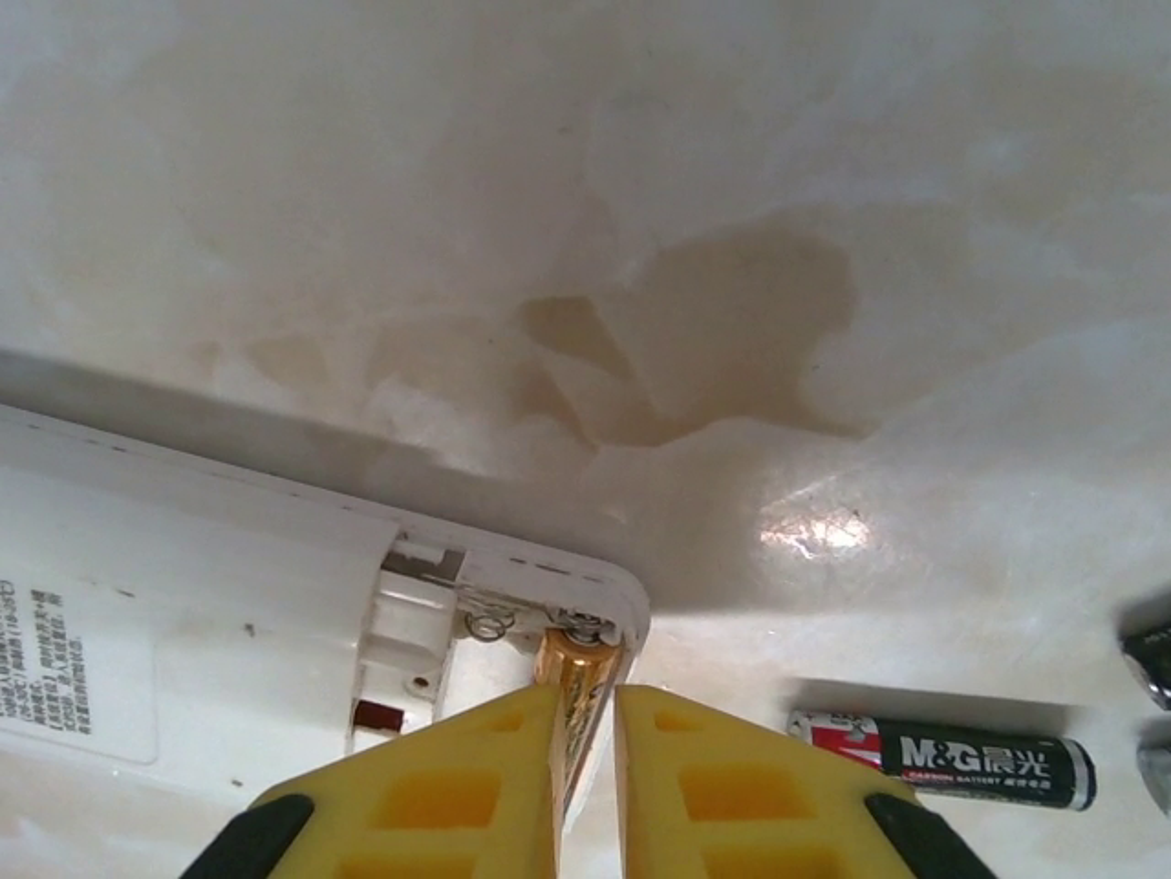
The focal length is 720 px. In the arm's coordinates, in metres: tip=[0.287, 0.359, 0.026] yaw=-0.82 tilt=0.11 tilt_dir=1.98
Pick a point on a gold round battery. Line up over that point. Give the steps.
Gold round battery: pixel (575, 667)
Where the gripper would land: (593, 700)
Gap right in the image ≈ -0.002 m
Gap up in the image ≈ 0.006 m
Image right, in the arm's axes = (cos(yaw), sin(yaw)) = (cos(-0.82), sin(-0.82)) = (0.682, -0.731)
Image up, in the arm's axes = (-sin(yaw), cos(yaw)) = (0.731, 0.682)
Move = gap right · image right + gap up · image up = -0.002 · (0.682, -0.731) + 0.006 · (0.731, 0.682) = (0.003, 0.006) m
New position = tip + move = (0.287, 0.359) + (0.003, 0.006) = (0.290, 0.365) m
Length of the move = √(0.003² + 0.006²) = 0.007 m
Lined up to begin with (within 0.02 m)? 0.007 < 0.02, so yes
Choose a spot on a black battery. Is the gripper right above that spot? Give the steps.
Black battery: pixel (1034, 770)
Where the gripper would land: (593, 700)
Gap right in the image ≈ 0.063 m
Gap up in the image ≈ -0.013 m
Image right, in the arm's axes = (cos(yaw), sin(yaw)) = (cos(-0.82), sin(-0.82)) = (0.682, -0.731)
Image up, in the arm's axes = (-sin(yaw), cos(yaw)) = (0.731, 0.682)
Move = gap right · image right + gap up · image up = 0.063 · (0.682, -0.731) + (-0.013) · (0.731, 0.682) = (0.033, -0.055) m
New position = tip + move = (0.287, 0.359) + (0.033, -0.055) = (0.320, 0.304) m
Length of the move = √(0.033² + (-0.055)²) = 0.064 m
Lined up (within 0.02 m)? 0.064 ≥ 0.02, so no
